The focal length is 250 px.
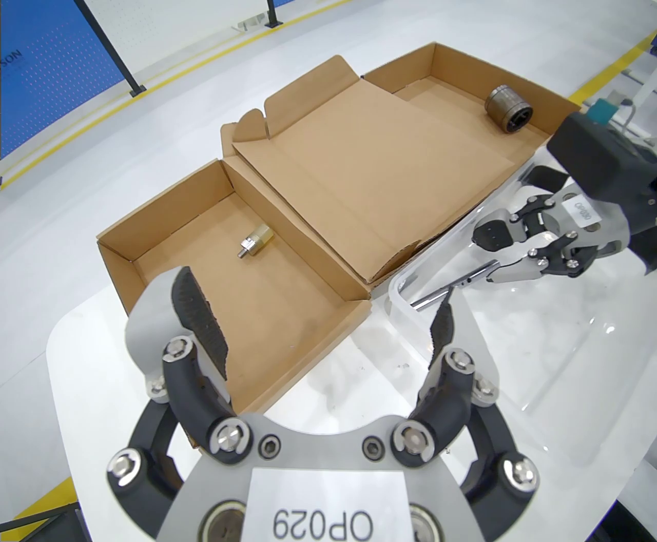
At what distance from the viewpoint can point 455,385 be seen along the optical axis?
74 millimetres

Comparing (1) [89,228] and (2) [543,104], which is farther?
(1) [89,228]

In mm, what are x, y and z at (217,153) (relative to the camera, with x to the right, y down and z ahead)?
(-646, -776, 1544)

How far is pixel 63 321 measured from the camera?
1.167 ft

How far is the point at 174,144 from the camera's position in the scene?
163.0 centimetres

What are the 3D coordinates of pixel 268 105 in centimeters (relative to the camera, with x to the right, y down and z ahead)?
(-8.2, -27.7, 39.2)

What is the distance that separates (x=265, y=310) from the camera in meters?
0.33

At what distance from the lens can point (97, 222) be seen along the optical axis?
1409 millimetres

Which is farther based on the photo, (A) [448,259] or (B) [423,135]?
(B) [423,135]

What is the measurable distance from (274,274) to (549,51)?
2898mm

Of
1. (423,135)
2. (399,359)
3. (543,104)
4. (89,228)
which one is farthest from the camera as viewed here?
(89,228)

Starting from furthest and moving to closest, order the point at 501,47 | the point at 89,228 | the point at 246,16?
1. the point at 246,16
2. the point at 501,47
3. the point at 89,228

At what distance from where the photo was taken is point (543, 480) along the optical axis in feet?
0.73

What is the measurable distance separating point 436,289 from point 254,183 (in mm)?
286

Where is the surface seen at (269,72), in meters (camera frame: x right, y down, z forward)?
(-0.389, -1.617, 1.893)

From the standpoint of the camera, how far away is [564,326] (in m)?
0.28

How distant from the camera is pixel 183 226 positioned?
40.6 centimetres

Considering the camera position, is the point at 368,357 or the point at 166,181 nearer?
the point at 368,357

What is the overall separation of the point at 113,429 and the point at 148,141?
6.692 ft

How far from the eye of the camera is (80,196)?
152.1 cm

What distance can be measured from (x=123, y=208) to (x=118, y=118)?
106.8 centimetres

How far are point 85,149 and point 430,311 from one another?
8.511ft

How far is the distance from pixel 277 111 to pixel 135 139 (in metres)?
1.96
